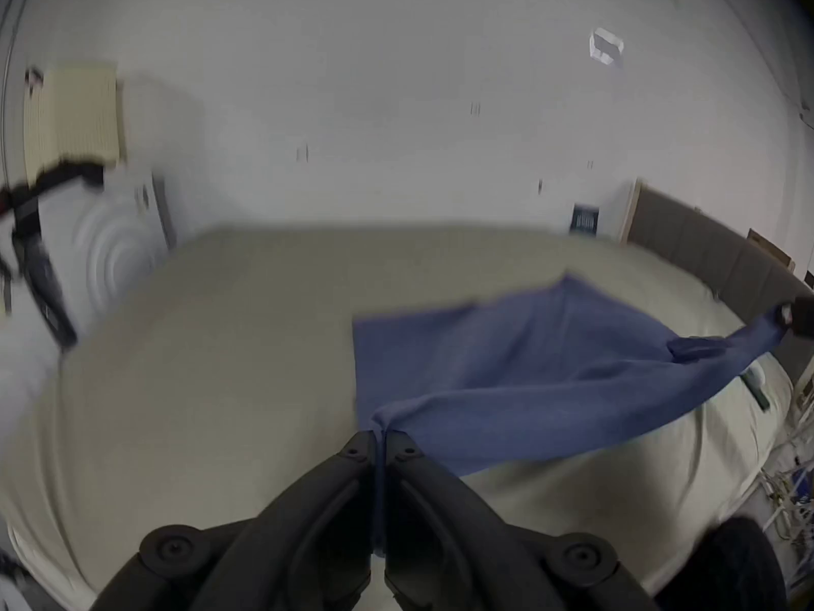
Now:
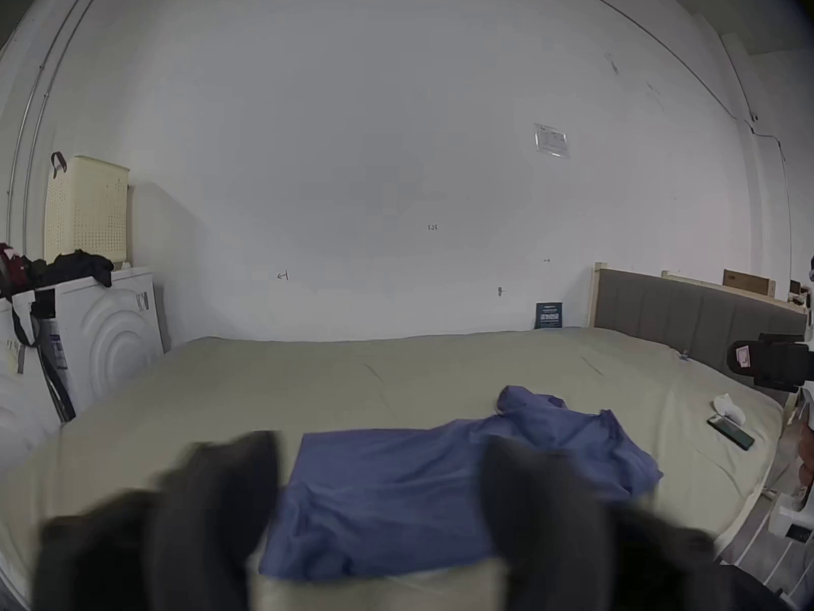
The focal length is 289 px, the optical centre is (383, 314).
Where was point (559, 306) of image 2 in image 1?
[596, 212]
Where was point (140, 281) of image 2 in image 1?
[137, 178]
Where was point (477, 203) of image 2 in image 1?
[524, 89]
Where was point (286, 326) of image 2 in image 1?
[306, 208]
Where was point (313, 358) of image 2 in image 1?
[342, 241]
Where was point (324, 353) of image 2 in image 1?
[354, 236]
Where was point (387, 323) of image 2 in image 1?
[418, 207]
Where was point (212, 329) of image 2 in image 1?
[222, 219]
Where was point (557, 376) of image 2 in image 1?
[603, 283]
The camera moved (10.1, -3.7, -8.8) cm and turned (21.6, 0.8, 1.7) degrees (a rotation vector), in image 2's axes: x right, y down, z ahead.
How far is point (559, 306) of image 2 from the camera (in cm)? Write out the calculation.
Same point in image 1: (596, 212)
Lens distortion: too large to triangulate
Depth ≈ 135.4 cm
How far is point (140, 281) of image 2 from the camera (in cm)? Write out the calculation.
Same point in image 1: (137, 178)
Lens distortion: too large to triangulate
Depth ≈ 90.4 cm
